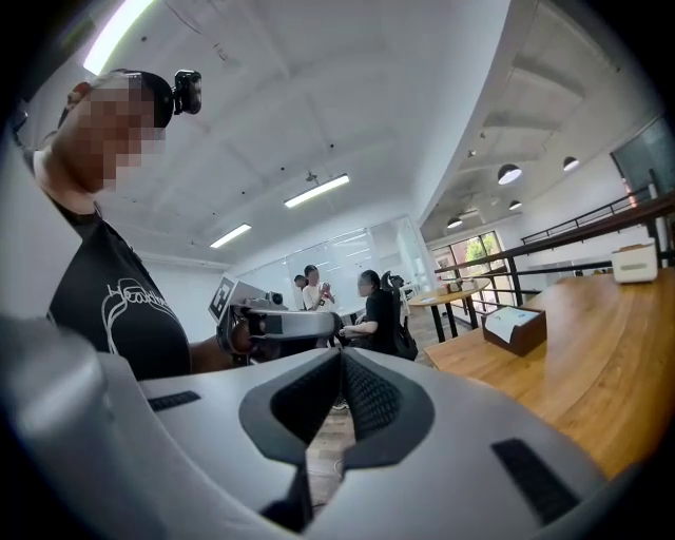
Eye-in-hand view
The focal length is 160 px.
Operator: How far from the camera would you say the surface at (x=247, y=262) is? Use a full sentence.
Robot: The distance from the camera to the surface at (x=247, y=262) is 4.49 metres.
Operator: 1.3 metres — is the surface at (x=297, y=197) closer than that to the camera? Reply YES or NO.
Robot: NO
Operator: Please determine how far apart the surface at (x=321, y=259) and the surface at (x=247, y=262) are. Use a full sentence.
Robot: The real-world distance between the surface at (x=321, y=259) and the surface at (x=247, y=262) is approximately 2.45 metres.
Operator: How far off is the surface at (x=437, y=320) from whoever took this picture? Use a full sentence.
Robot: The camera is separated from the surface at (x=437, y=320) by 1.64 metres.
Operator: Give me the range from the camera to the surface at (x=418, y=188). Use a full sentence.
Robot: The distance between the lens and the surface at (x=418, y=188) is 2.80 metres.
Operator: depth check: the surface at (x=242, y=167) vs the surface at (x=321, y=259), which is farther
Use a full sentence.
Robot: Looking at the surface at (x=242, y=167) and the surface at (x=321, y=259), the one further back is the surface at (x=321, y=259).
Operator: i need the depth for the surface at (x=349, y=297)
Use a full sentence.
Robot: The depth at the surface at (x=349, y=297) is 3.66 metres.
